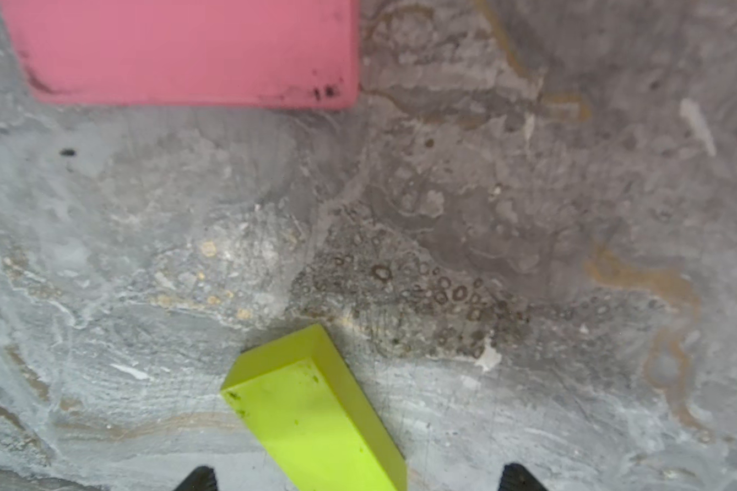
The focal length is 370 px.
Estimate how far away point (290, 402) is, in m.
0.10
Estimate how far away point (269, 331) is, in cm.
10.7
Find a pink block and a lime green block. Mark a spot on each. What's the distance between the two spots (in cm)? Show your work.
Pink block: at (233, 28), depth: about 6.2 cm
Lime green block: at (292, 391), depth: about 9.7 cm
Offset across the image: about 6.6 cm
Depth offset = 9.7 - 6.2 = 3.5 cm
Straight-line distance = sqrt(offset across the image^2 + depth offset^2) = sqrt(6.6^2 + 3.5^2) = 7.5 cm
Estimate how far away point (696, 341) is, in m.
0.10
